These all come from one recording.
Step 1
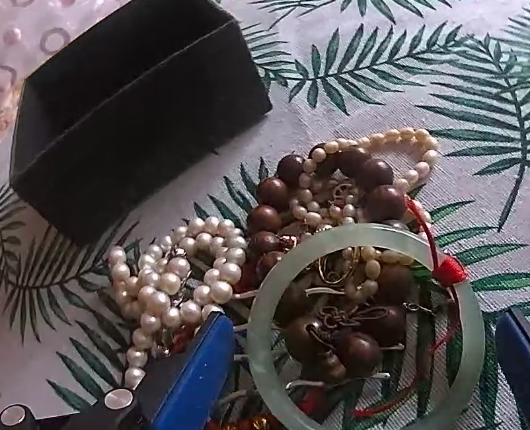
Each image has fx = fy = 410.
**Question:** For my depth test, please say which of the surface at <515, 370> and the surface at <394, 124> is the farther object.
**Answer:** The surface at <394, 124>

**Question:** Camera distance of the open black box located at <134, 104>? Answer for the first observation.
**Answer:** 16.7 centimeters

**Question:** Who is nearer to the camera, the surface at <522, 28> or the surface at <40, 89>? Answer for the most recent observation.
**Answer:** The surface at <522, 28>

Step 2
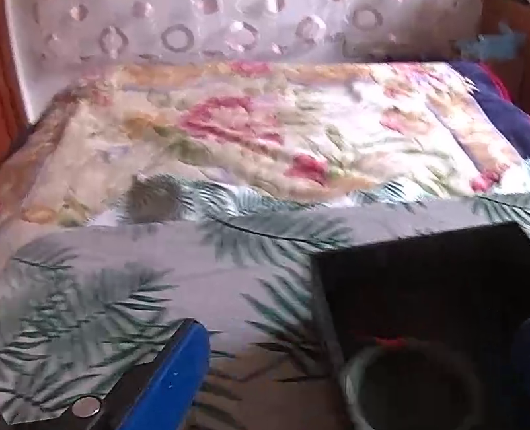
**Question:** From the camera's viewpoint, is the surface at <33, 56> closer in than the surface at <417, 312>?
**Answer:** No

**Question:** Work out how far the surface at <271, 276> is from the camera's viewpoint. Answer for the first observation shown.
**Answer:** 12.1 centimeters

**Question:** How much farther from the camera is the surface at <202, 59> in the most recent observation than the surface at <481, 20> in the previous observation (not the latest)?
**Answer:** 170.3 centimeters

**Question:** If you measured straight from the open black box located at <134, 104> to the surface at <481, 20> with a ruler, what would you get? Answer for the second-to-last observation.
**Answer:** 19.8 centimeters

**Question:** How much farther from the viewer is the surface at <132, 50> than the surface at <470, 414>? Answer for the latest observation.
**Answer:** 165.8 centimeters

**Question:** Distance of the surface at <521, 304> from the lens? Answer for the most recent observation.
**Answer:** 19.6 centimeters

